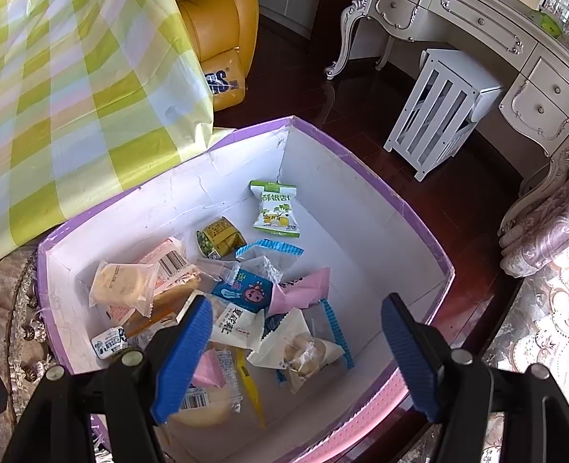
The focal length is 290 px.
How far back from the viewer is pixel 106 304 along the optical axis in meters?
0.239

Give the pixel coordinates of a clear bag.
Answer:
(121,286)

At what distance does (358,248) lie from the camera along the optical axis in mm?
340

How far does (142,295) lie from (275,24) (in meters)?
2.176

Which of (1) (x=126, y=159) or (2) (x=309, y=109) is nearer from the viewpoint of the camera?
(1) (x=126, y=159)

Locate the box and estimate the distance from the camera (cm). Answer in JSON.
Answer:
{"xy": [394, 217], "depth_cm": 28.1}

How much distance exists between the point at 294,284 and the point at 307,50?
179.0cm

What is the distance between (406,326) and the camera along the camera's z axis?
0.285 feet

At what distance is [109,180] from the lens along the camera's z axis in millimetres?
207

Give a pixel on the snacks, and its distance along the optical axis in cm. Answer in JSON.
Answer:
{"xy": [223, 307], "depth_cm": 26.3}

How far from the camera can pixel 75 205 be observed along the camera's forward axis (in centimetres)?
19.4

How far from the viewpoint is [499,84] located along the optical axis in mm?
771

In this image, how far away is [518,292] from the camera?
79.0 cm

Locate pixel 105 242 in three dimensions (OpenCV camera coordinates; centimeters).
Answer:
(-18.3, 1.2, 25.9)

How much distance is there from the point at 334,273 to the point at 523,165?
151.4cm

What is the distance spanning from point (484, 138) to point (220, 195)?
157.6 centimetres

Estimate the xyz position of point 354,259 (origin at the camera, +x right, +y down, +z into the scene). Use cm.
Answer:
(8.7, 3.5, 35.4)

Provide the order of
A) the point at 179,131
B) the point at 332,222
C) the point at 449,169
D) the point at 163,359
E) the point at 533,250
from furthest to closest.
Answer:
the point at 449,169
the point at 533,250
the point at 332,222
the point at 179,131
the point at 163,359

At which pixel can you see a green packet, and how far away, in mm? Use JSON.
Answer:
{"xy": [275, 209], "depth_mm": 344}

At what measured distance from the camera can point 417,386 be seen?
0.071m

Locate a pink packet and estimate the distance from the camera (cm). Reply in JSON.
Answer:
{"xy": [302, 291], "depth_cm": 29.2}

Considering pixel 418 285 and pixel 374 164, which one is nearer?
pixel 418 285
